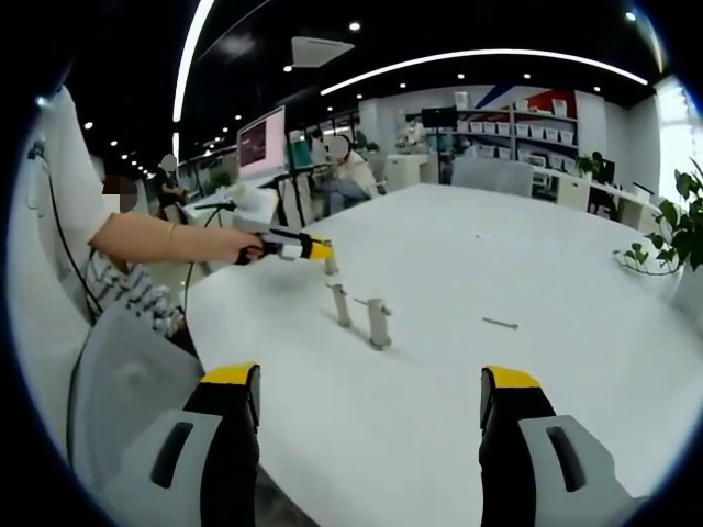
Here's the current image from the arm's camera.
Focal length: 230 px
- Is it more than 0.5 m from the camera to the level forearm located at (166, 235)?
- no
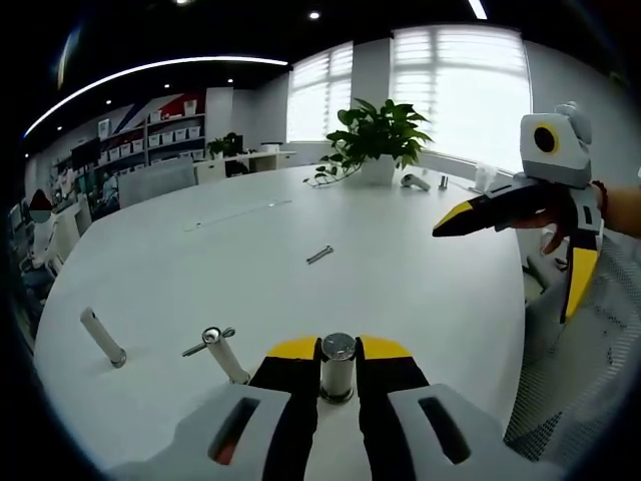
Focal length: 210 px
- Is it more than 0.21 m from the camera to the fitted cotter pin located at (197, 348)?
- no
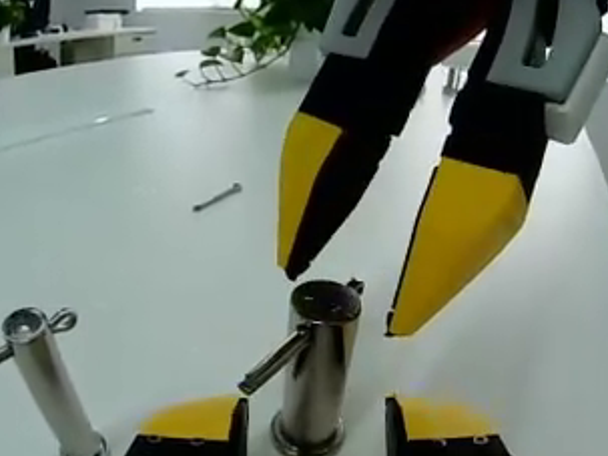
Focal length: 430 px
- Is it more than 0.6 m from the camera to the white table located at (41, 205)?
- no
